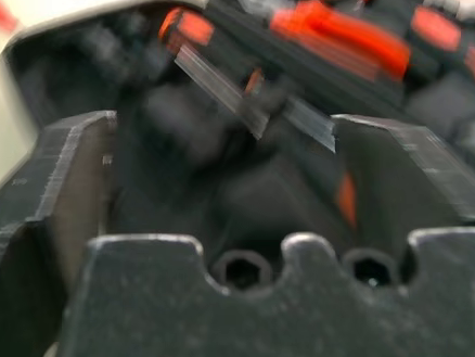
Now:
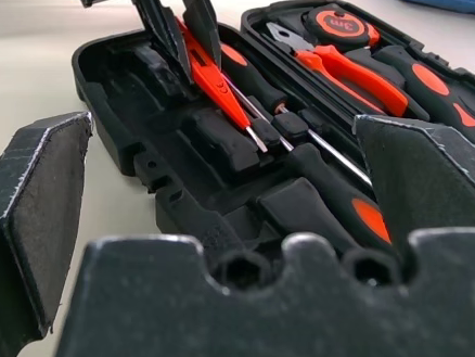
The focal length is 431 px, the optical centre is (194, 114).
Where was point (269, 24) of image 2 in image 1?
out of view
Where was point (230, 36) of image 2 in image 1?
[194, 6]
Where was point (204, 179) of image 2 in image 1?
[160, 175]
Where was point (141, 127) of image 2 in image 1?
hidden
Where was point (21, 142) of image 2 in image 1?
on the gripper
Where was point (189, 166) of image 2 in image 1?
[142, 161]
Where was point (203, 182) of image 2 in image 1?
[158, 179]
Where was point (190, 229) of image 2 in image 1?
hidden
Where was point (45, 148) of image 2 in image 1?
on the gripper
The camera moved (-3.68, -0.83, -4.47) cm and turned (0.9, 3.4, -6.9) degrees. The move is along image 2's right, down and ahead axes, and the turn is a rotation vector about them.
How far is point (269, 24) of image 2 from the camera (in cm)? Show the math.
Match in image 1: out of view, so can't triangulate
Depth by eye ≈ 37.0 cm
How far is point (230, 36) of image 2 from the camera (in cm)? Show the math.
Match in image 1: (194, 6)
Lens distortion: small
Corrected for the turn = (194, 6) rotated by (-0.9, -3.4, 6.9) degrees = (181, 12)
Parallax in x = 181 − 230 = -49 px
Pixels from centre = 181 − 194 = -13 px
Depth = (focal length × move right − pixels from centre × move ahead) ÷ parallax = (431 × (-3.68) − (-13) × (-4.47)) ÷ (-49) = (-1586.08 − 58.11) ÷ (-49) = -1644.19 ÷ (-49) = 33.6 cm
